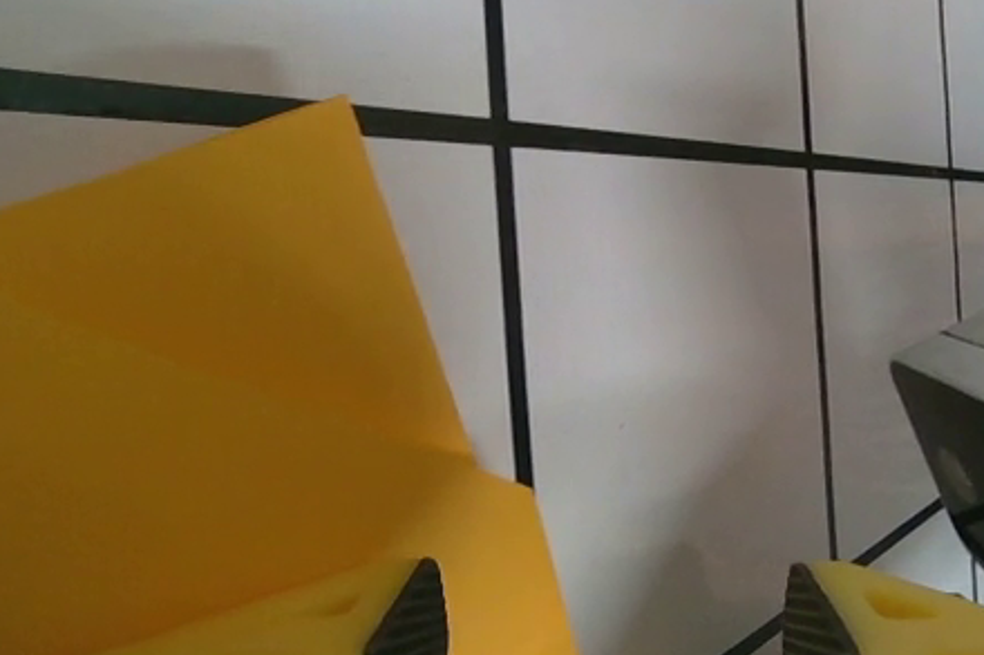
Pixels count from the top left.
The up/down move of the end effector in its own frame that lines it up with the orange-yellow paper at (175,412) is 0.8 inches up.
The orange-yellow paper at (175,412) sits 1.9 inches from the gripper's fingertips.
